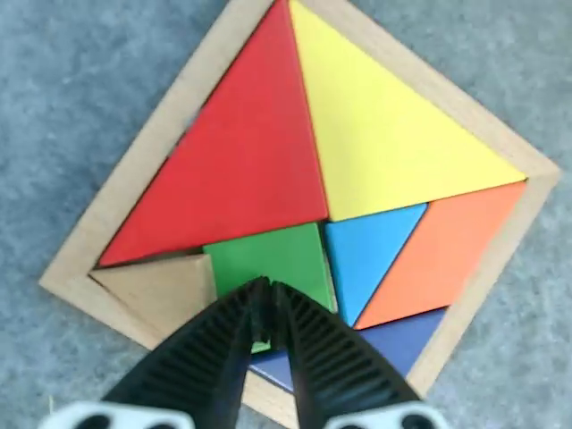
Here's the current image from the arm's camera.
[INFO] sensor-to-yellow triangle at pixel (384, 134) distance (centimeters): 12.6
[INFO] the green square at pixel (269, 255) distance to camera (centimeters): 12.2
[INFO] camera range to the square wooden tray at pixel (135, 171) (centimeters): 11.6
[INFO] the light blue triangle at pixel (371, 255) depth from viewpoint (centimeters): 12.6
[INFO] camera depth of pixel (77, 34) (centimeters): 11.9
